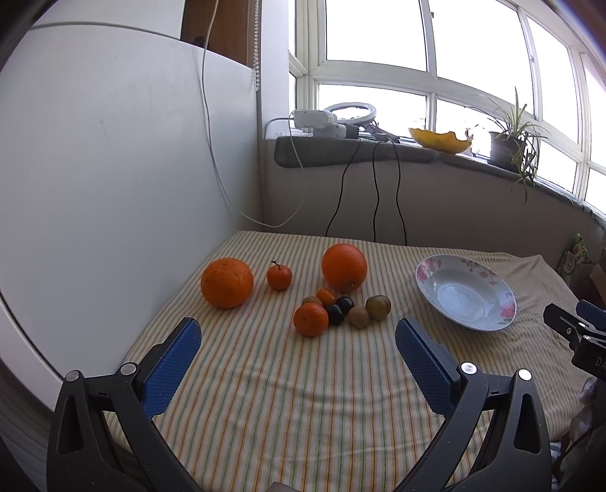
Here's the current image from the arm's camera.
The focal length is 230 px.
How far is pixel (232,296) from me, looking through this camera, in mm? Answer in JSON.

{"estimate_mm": 284}

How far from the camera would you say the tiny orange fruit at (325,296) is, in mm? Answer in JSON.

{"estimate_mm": 300}

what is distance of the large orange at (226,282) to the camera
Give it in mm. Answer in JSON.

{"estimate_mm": 281}

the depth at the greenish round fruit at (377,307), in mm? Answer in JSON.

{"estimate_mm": 270}

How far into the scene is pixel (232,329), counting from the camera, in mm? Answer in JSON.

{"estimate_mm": 265}

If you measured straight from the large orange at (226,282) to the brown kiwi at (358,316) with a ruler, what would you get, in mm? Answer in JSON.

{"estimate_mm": 167}

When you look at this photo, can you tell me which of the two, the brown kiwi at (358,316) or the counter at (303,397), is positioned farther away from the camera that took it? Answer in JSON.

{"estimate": "brown kiwi"}

